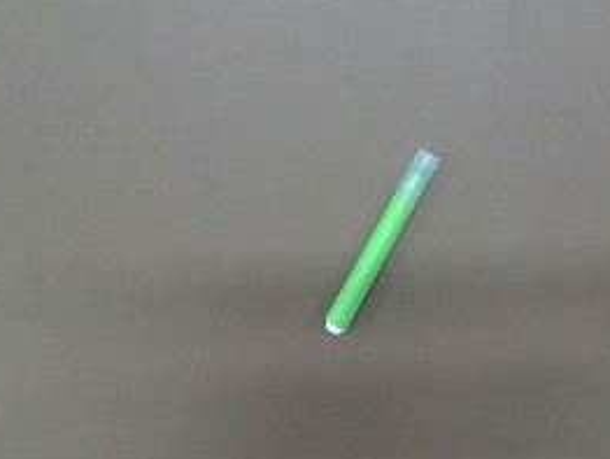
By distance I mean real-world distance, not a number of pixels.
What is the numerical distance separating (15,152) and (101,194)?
6.2 centimetres

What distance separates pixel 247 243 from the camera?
0.596 meters

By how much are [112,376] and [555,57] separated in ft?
1.178

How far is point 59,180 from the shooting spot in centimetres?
60.2

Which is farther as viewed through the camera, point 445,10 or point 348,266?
point 348,266

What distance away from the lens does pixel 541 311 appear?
582mm

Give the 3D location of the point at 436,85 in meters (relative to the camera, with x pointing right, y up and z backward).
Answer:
(0.083, 0.091, -0.561)

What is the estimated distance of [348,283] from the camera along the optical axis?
0.588 m

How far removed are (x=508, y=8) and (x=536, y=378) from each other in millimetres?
242

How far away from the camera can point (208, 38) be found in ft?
1.876

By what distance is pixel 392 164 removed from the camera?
57.4 centimetres

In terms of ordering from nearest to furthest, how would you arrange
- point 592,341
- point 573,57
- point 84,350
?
point 573,57 < point 592,341 < point 84,350

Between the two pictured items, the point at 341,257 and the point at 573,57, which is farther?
the point at 341,257

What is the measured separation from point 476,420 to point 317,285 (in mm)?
140

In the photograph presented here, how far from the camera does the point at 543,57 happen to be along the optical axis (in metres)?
0.550

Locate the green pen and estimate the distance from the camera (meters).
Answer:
(378, 243), 0.579 meters

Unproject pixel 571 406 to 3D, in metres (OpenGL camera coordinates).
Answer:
(0.178, -0.118, -0.593)

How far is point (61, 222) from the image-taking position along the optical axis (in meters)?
0.608
